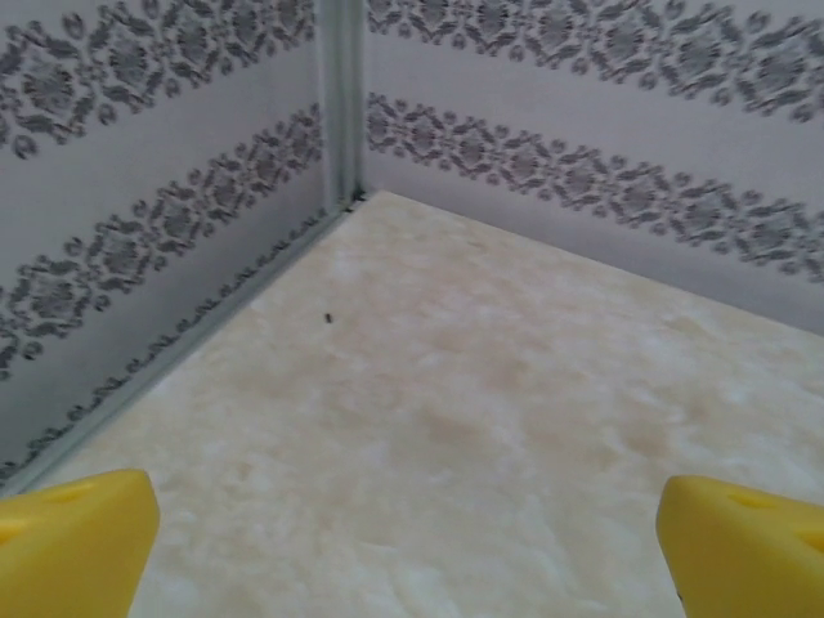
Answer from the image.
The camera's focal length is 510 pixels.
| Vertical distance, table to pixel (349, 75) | 0.122 m |
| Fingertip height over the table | 0.239 m |
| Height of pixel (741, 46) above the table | 0.208 m |
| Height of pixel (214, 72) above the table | 0.171 m |
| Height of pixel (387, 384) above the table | 0.000 m |
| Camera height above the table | 0.330 m |
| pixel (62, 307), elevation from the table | 0.061 m |
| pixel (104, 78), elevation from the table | 0.194 m |
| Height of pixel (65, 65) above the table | 0.208 m |
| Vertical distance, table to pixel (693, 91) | 0.171 m |
